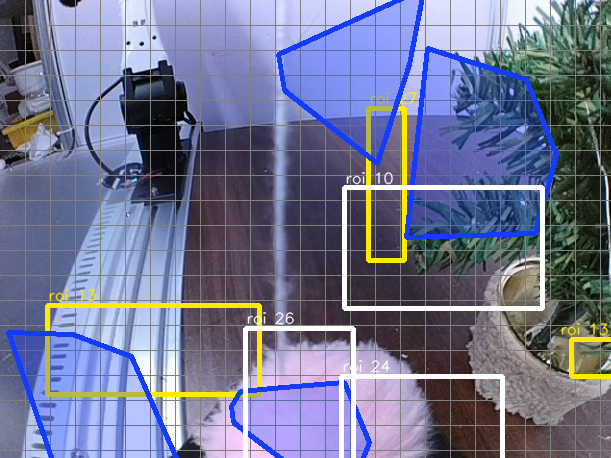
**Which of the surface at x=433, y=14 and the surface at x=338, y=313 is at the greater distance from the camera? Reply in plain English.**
That would be the surface at x=433, y=14.

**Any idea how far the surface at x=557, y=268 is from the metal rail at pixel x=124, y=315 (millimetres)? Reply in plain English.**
I'd say 297 mm.

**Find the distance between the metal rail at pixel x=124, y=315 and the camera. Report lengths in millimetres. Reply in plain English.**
234 mm.

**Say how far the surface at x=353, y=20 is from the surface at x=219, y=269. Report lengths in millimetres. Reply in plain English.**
Looks like 572 mm.

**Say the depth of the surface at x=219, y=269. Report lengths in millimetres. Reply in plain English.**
It's roughly 283 mm from the lens.

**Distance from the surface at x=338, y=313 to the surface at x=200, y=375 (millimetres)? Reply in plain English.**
114 mm or so.

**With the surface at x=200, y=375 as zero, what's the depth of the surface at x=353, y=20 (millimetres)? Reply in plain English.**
Close to 373 mm.

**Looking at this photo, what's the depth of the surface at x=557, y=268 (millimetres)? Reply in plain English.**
The depth is 115 mm.

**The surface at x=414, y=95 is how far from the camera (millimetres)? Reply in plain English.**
Its depth is about 703 mm.

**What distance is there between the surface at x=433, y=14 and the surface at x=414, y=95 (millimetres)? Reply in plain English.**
Estimated: 208 mm.

